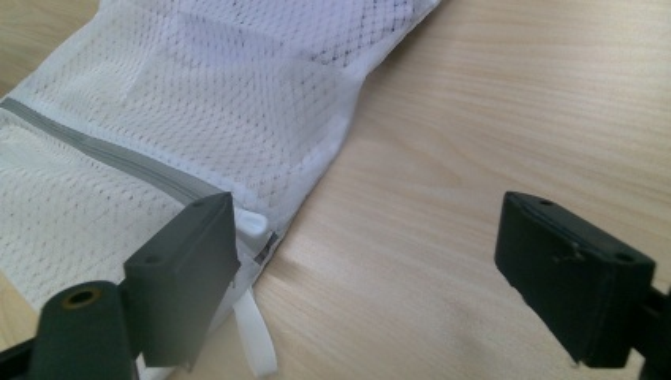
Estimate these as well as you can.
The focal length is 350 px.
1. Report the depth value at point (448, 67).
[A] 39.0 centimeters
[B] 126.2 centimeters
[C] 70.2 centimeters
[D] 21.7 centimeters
[D]
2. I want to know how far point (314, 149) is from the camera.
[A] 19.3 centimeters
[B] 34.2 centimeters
[A]
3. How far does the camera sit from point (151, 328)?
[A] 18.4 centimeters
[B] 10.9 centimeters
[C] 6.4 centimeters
[C]
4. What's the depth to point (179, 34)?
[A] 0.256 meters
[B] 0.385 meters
[A]
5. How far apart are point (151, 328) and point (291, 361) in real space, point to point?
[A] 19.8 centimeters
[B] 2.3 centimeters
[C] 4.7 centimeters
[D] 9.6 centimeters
[D]
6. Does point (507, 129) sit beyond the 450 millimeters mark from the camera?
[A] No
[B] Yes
[A]
